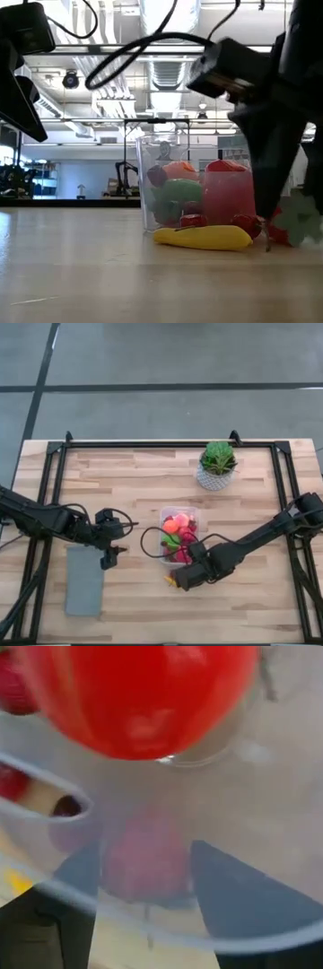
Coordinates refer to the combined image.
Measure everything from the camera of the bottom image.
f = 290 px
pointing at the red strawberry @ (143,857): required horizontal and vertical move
0.2 centimetres left; 0.9 centimetres down

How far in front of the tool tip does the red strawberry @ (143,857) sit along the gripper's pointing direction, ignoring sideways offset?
1.4 centimetres

